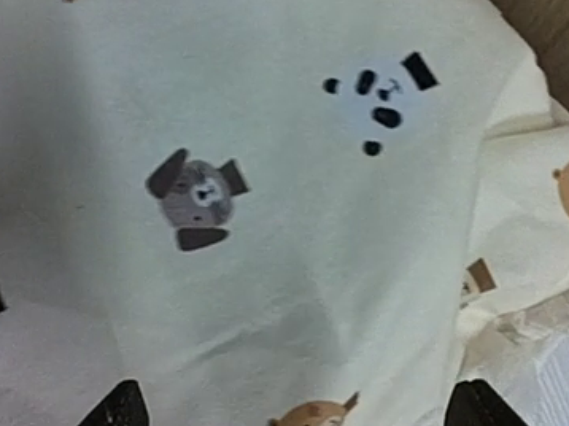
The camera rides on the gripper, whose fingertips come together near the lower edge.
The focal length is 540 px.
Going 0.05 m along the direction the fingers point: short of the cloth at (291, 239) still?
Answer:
yes
